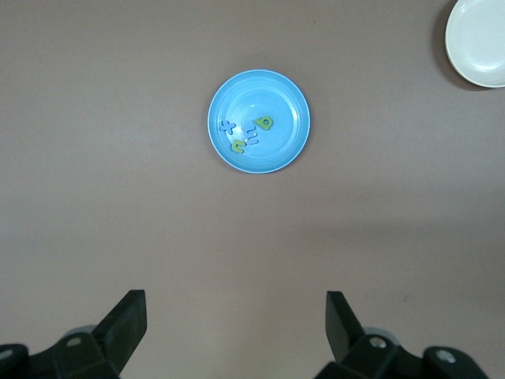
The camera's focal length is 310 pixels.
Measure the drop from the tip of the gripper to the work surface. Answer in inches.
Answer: 18.7 in
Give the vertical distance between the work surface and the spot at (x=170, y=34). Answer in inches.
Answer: 0.0 in
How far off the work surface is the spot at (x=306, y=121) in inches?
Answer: 0.8 in
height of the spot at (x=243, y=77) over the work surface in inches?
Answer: 0.6 in
